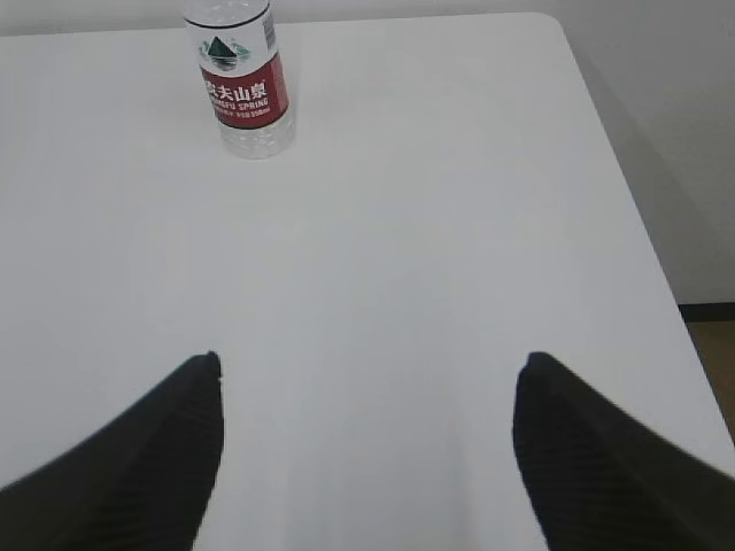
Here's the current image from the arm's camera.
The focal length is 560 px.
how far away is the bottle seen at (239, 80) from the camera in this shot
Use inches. Depth: 16.7 in.
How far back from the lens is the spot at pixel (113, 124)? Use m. The camera is 0.519 m from the spot at pixel (113, 124).
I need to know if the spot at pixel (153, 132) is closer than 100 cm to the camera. Yes
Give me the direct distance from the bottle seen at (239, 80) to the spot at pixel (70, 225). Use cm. Around 17.5 cm.
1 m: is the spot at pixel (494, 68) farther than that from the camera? No
